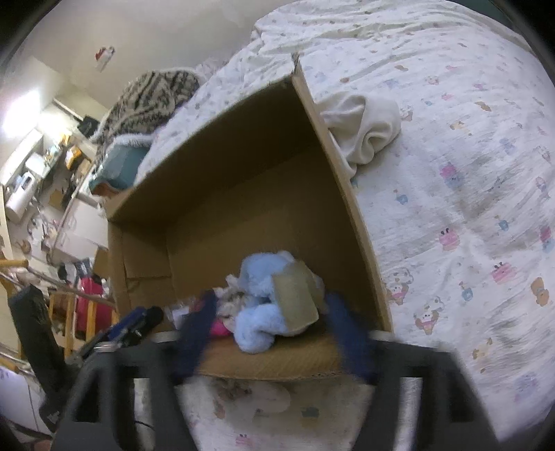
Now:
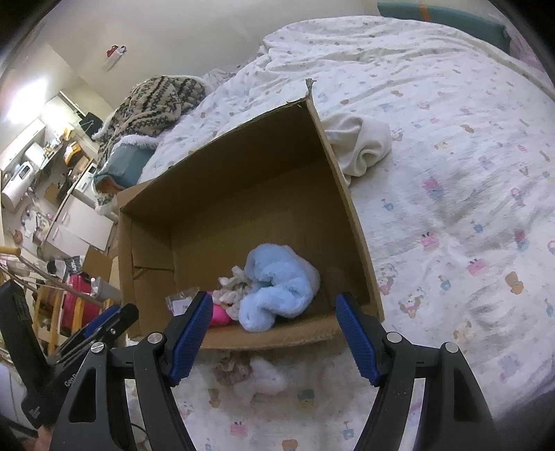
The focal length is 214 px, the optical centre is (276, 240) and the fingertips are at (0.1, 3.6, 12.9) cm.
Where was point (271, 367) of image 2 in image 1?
[271, 388]
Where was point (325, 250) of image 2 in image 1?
[327, 255]
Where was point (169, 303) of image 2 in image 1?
[168, 313]
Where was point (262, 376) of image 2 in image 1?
[262, 396]
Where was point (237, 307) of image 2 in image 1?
[234, 322]
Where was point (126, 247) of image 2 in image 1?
[117, 259]
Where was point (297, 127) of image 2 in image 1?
[285, 110]
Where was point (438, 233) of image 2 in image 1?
[459, 229]
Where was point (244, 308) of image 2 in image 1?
[239, 327]
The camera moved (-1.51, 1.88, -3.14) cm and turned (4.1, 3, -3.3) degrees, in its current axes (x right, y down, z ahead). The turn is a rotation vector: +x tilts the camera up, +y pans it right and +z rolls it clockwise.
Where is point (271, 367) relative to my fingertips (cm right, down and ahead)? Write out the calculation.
Same point in image 1: (271, 388)
Lens distortion: too large to triangulate
Estimated depth: about 17.4 cm
Right of the camera: about -0.5 cm
Down from the camera: about 11.8 cm
Offset = (right, down, depth) - fingertips = (-0.5, 11.8, 17.4) - (0.1, 3.6, 12.9) = (-0.6, 8.2, 4.5) cm
If I closed now, would that point be between the fingertips? no
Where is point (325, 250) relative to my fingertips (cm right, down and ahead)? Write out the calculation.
Same point in image 1: (327, 255)
Lens distortion: small
With the camera's turn undone = (327, 255) rotated by (-4.1, -3, 3.3) degrees = (314, 273)
Shift in y = 273 - 250 = 23 px
Pixels from centre = 273 - 240 = 33 px
Depth = (focal length * move down - pixels from centre * move ahead) / shift = (214 * 1.88 - 33 * (-3.14)) / 23 = (402.32 - (-103.62)) / 23 = 505.94 / 23 = 22.0 cm
Right of the camera: about 5.2 cm
Down from the camera: about 1.1 cm
Offset = (right, down, depth) - fingertips = (5.2, 1.1, 22.0) - (0.1, 3.6, 12.9) = (5.1, -2.5, 9.1) cm
If I closed now, would that point be between the fingertips? no
